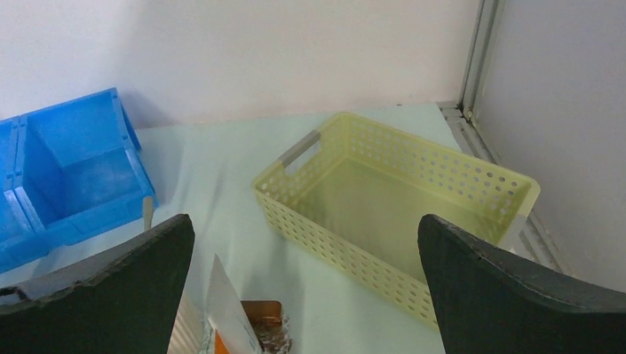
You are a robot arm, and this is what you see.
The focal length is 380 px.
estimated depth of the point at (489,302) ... 9.3 centimetres
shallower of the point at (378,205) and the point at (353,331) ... the point at (353,331)
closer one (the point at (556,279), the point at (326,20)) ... the point at (556,279)
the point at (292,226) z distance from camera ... 47.4 centimetres
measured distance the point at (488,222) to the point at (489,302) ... 45.6 centimetres
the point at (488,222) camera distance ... 50.7 centimetres
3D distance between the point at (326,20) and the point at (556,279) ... 64.9 centimetres
